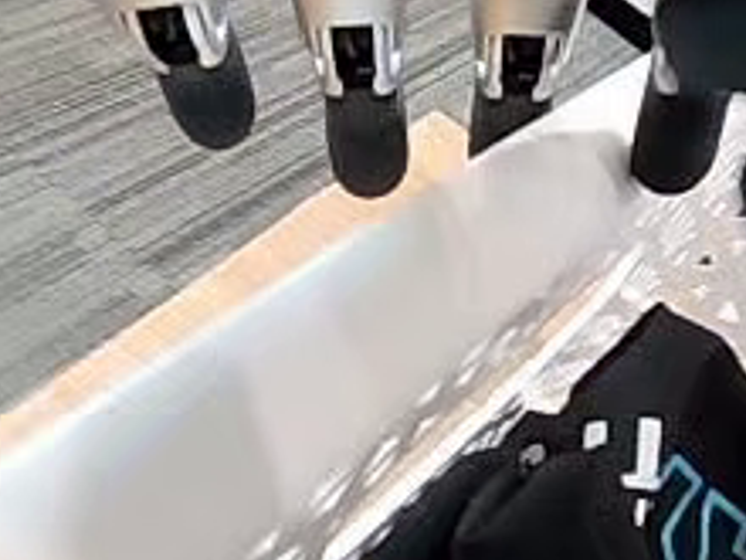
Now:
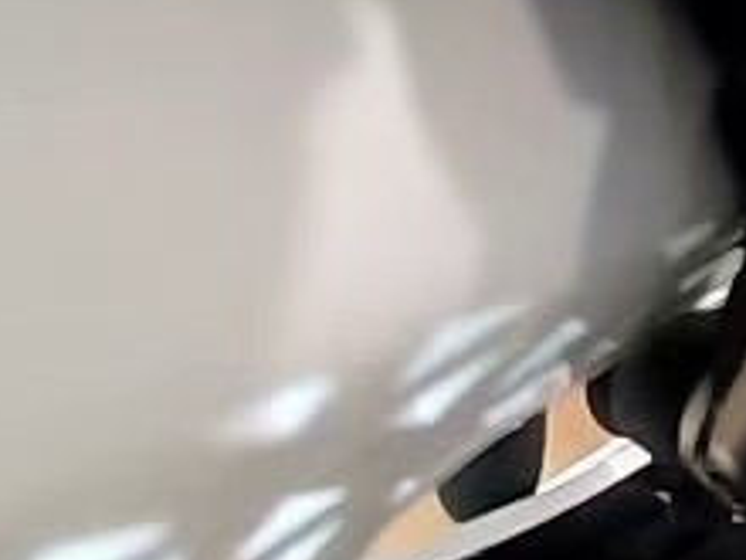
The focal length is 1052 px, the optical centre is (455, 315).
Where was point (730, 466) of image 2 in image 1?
on the gripper
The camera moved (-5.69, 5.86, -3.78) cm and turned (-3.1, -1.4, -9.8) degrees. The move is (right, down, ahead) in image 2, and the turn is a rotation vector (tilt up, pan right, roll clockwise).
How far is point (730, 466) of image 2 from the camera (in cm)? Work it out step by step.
Match in image 1: it moves with the camera, so can't triangulate
Estimated depth ~ 10.8 cm
